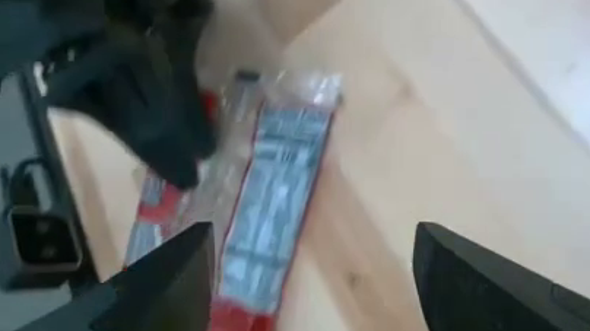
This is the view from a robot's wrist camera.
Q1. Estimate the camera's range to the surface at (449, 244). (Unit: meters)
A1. roughly 0.093 m

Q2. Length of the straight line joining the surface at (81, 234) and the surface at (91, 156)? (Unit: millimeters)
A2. roughly 57 mm

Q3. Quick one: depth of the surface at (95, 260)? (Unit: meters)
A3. roughly 0.313 m

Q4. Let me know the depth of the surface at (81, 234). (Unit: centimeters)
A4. roughly 32.1 cm

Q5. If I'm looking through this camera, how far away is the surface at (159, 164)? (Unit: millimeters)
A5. roughly 239 mm

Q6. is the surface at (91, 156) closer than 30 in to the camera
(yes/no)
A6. yes

